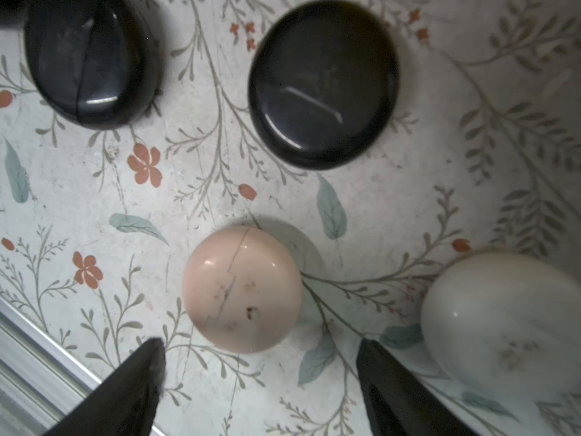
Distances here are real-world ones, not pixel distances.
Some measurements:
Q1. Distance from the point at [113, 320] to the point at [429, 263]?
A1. 15.4 centimeters.

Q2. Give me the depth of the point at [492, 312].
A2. 8.7 centimeters.

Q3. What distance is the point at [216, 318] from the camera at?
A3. 9.3 centimeters.

